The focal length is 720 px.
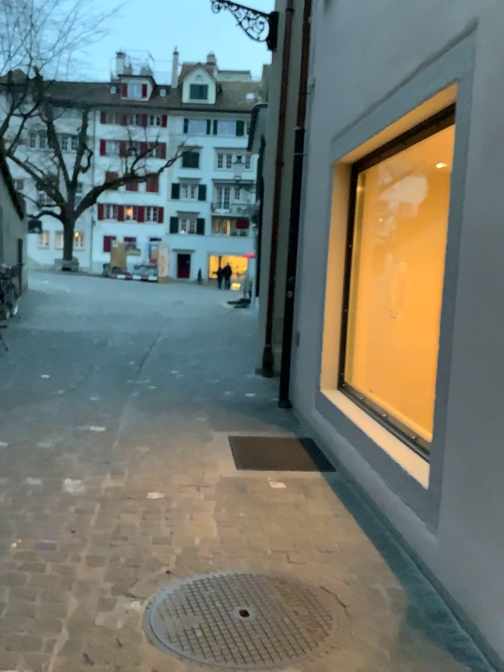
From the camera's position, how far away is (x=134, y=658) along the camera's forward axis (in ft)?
7.69

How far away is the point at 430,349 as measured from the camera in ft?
12.5

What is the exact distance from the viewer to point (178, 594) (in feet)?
9.13

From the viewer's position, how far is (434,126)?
344 cm

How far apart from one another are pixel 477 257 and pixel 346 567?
4.66 ft

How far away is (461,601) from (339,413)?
2047mm

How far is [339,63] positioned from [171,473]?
298cm

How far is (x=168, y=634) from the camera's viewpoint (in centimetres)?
250

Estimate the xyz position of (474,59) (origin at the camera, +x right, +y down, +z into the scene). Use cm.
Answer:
(81, -101, 263)

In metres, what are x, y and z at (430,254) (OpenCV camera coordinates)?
(0.93, -0.42, 3.76)

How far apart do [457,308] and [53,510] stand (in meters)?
2.17

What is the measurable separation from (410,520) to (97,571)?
1354 millimetres

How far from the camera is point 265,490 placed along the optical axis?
13.5ft

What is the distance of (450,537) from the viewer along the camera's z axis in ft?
8.97

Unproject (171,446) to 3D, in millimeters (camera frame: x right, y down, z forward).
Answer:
(-547, 750, 4917)

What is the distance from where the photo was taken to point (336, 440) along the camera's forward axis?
460 cm

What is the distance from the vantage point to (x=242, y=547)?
326 centimetres
